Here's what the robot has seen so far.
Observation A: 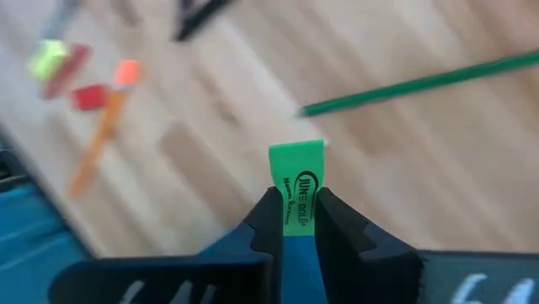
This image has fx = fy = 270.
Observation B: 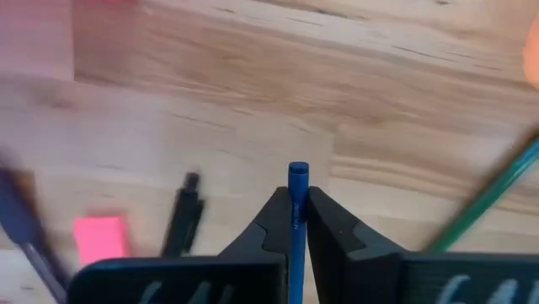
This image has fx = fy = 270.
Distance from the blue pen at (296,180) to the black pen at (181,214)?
Around 6.5 cm, point to point.
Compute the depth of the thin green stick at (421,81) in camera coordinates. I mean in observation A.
The camera is 17.5 cm from the thin green stick at (421,81).
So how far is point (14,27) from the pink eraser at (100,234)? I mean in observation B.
Around 9.6 cm.
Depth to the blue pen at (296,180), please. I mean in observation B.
It's roughly 10.2 cm from the lens.
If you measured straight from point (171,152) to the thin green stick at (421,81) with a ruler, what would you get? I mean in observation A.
Roughly 21.3 cm.
